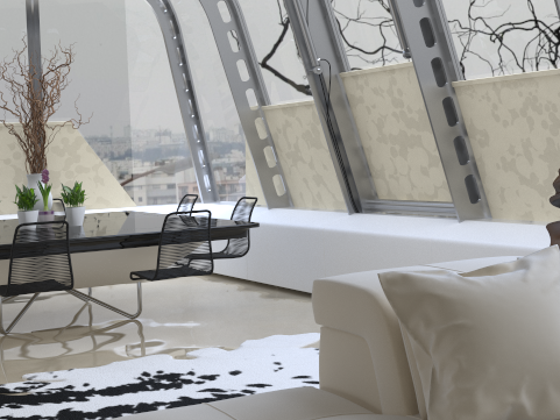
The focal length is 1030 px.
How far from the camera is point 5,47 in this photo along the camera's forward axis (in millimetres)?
10967

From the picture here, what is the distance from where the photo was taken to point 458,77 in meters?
7.31

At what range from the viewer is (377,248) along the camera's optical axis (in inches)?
313

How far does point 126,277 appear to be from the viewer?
26.4 ft

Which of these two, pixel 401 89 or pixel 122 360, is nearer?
pixel 122 360

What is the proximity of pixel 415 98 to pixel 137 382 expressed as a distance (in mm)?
3139

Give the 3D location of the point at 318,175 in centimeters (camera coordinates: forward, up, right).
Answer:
(957, 33, 36)

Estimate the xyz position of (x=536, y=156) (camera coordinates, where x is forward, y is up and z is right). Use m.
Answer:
(6.83, 0.36, 1.71)

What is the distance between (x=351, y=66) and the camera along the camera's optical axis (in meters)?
8.52

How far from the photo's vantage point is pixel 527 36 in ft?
21.5

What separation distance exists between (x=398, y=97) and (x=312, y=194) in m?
2.08

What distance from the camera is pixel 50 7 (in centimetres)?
1088

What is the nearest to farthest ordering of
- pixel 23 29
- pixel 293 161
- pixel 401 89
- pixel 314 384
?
pixel 314 384 < pixel 401 89 < pixel 293 161 < pixel 23 29

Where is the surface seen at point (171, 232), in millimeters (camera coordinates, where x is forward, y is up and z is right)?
(7120, -148, -739)

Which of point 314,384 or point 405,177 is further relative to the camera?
point 405,177

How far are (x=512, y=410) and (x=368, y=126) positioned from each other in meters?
5.73

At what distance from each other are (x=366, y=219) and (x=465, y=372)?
5.57 metres

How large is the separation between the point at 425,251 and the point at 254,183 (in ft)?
12.3

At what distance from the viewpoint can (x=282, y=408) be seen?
3300 mm

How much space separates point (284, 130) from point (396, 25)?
274cm

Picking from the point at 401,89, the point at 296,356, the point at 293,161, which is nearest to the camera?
the point at 296,356

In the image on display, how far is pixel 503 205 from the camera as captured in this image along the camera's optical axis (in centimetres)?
733
